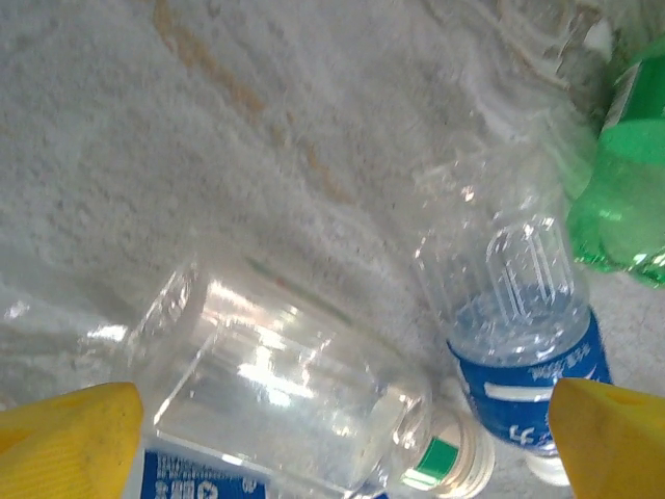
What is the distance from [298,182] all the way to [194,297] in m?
0.06

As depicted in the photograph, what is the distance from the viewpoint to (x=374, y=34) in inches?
6.73

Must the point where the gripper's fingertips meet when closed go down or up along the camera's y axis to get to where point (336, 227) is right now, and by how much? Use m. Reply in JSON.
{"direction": "up", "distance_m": 0.045}

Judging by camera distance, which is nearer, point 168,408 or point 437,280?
point 168,408

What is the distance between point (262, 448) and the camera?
6.69 inches

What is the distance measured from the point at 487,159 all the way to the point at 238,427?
0.551 feet

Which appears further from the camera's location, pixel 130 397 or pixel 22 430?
pixel 130 397

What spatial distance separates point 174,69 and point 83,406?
0.12m

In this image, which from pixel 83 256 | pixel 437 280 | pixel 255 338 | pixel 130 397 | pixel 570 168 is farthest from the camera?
pixel 570 168

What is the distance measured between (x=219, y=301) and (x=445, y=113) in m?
0.13

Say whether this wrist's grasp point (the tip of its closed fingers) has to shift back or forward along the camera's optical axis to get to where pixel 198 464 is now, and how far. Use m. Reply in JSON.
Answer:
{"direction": "forward", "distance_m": 0.055}

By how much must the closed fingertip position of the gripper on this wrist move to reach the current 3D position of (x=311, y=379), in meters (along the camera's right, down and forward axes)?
(-0.013, 0.024, 0.091)

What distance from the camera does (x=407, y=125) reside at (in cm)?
18.2

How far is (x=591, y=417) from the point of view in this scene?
0.08 metres

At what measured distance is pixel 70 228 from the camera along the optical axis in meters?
0.14

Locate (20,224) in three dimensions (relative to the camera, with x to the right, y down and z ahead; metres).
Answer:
(-0.109, -0.009, 0.139)

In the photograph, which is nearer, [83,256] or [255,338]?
[83,256]

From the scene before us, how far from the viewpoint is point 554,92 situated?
0.21 m

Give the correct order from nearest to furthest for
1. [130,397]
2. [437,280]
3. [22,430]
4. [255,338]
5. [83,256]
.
[22,430], [130,397], [83,256], [255,338], [437,280]

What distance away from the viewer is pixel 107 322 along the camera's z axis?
0.503 feet

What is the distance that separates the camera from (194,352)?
165 millimetres

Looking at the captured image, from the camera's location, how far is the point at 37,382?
14.8 centimetres

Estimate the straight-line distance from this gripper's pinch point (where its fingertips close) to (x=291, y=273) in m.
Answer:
0.09

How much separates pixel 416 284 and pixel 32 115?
0.541 ft

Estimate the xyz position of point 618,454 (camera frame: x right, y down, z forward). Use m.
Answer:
(0.049, 0.036, 0.071)

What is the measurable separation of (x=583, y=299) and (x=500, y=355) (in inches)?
1.63

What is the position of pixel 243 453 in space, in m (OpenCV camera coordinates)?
(-0.038, 0.082, 0.164)
